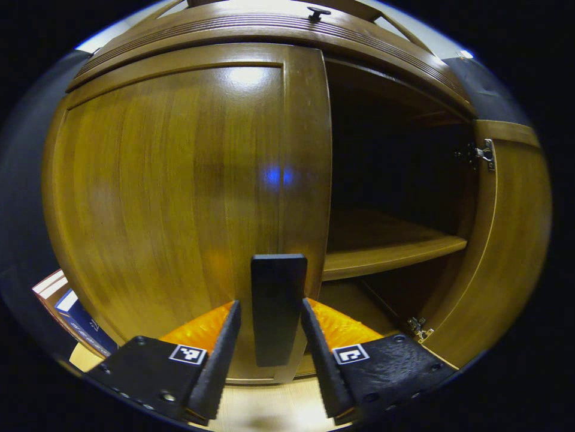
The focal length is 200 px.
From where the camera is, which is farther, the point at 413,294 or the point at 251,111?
the point at 413,294

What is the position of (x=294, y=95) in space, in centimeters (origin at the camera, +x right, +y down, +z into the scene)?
(0.7, -9.2, 10.6)

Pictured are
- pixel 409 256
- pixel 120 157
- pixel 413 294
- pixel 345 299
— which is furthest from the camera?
pixel 345 299

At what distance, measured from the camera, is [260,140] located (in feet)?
0.36

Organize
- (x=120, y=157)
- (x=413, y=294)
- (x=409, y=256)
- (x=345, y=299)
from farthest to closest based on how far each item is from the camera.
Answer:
(x=345, y=299), (x=413, y=294), (x=409, y=256), (x=120, y=157)

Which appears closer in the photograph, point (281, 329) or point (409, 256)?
point (281, 329)

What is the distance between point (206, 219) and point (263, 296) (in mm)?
68

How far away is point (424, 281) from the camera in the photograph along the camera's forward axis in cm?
27.4

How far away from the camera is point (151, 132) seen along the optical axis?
9.6 cm

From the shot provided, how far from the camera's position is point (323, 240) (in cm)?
13.0

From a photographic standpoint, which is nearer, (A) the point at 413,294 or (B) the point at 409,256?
(B) the point at 409,256

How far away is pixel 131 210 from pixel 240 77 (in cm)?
13.3

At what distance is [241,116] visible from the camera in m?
0.10

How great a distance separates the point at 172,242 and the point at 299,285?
0.09 meters

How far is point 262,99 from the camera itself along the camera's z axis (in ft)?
0.34

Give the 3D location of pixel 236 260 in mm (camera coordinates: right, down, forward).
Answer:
(-34, 34, 123)

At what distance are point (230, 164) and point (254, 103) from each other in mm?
50

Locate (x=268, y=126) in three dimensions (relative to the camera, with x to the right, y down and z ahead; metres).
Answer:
(-0.012, -0.064, 0.109)

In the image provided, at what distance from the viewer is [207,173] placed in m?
0.11

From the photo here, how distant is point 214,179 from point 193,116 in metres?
0.05

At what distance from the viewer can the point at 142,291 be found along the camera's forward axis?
118 millimetres

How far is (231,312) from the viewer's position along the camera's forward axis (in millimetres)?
110

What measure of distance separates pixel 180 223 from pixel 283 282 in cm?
8.0
